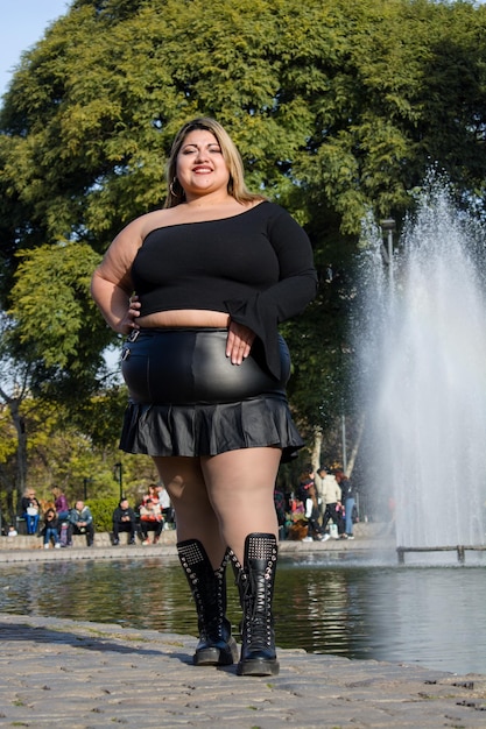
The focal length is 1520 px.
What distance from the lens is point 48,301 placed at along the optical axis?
32.8 metres

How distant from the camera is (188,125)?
19.9 feet

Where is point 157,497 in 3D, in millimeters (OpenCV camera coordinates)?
(-1956, 3068, 35000)

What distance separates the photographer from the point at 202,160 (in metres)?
6.00

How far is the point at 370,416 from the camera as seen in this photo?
2912 centimetres

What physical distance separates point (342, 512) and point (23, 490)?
43.2 feet

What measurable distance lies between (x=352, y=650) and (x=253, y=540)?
211cm

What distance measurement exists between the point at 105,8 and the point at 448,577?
91.3 feet

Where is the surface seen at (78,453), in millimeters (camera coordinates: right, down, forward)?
(-7238, 3927, 67062)

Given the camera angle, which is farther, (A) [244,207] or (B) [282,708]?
(A) [244,207]

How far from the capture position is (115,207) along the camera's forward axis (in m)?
33.2

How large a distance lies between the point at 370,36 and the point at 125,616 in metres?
25.4

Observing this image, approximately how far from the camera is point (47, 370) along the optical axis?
37.3 metres

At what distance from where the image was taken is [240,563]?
563 cm

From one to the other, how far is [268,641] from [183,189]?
6.17ft

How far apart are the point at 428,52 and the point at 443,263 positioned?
7.50 metres

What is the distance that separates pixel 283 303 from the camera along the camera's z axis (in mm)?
5664

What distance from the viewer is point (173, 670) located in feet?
18.9

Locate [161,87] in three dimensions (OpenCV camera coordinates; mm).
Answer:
(-1787, -6062, 33344)

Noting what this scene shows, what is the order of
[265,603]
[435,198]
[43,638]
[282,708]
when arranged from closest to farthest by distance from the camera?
[282,708]
[265,603]
[43,638]
[435,198]

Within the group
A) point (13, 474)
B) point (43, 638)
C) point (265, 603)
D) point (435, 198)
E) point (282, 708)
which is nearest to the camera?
point (282, 708)

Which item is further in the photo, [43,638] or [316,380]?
[316,380]

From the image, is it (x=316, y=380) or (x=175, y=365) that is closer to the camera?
(x=175, y=365)
